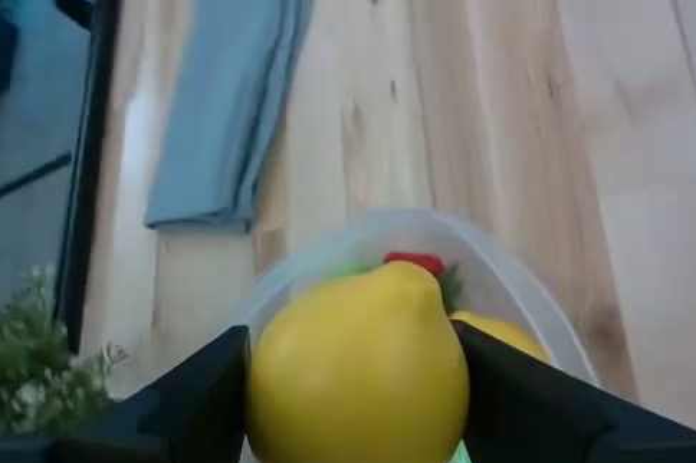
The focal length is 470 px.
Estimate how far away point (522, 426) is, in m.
0.073
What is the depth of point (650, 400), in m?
0.191
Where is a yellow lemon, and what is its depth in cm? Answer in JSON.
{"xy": [360, 388], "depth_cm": 7.7}
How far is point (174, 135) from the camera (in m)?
0.373
